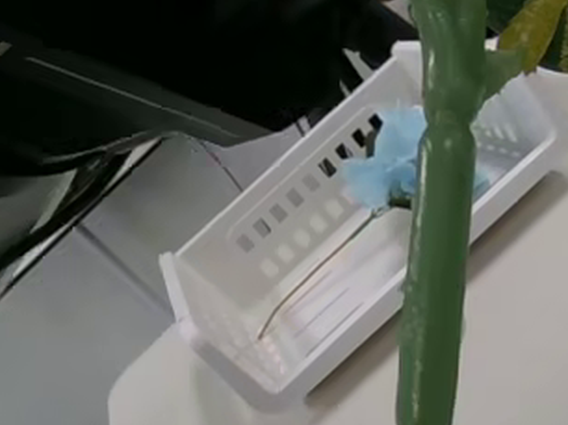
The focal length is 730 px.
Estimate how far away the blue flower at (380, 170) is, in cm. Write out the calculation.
True size ≈ 9.9 cm
Endpoints: (374, 210), (390, 107)
Size in pixels = √((390 − 374)² + (210 − 107)²) = 104 px
Depth = focal length × true size ÷ size in pixels = 730 × 9.9 ÷ 104 = 69.5 cm
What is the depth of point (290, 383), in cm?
59.7
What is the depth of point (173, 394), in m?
0.816
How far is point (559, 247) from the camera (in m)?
0.565
